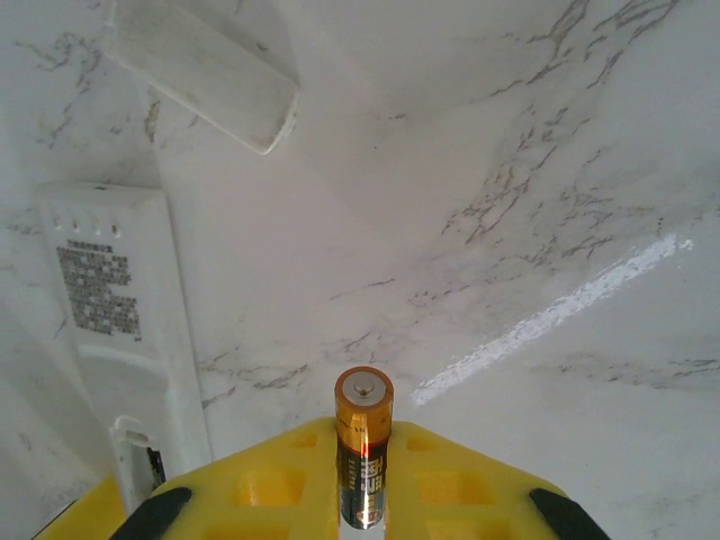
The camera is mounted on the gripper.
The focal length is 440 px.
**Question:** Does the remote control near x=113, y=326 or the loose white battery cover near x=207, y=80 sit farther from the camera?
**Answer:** the remote control

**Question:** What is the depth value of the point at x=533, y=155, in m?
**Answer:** 0.124 m

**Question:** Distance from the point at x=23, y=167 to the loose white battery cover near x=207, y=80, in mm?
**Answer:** 99 mm

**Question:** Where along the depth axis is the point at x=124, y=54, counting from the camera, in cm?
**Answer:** 13.5 cm

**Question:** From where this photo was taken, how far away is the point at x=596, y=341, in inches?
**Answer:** 5.5 in

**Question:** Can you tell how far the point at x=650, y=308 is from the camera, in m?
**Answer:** 0.132 m

